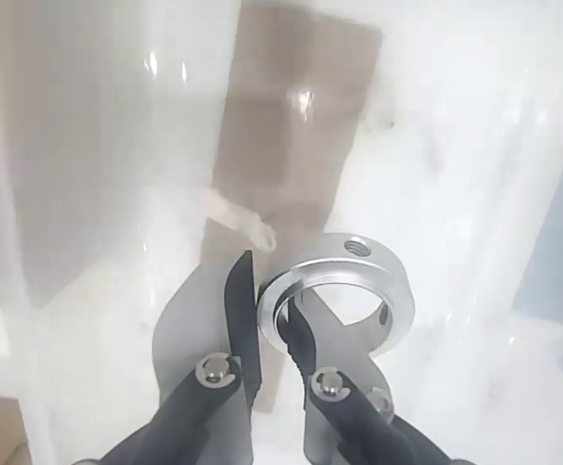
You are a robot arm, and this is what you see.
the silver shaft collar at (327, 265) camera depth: 12.2 centimetres
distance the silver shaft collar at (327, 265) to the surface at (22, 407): 22.9 centimetres
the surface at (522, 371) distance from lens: 21.9 centimetres
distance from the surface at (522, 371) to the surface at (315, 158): 17.7 centimetres
